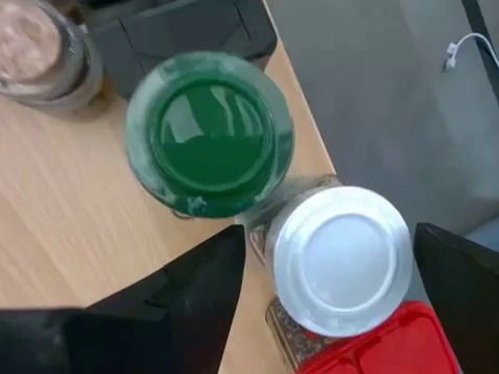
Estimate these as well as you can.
<question>Sliding the white cap at (343, 265) straight sideways out of the frame, which way is the shorter trip, left or right?</question>
<answer>right</answer>
<question>Which way do you tap the white cap at (343, 265), right or left in this view, to open the gap between it and the green-lidded jar?</question>
<answer>right</answer>
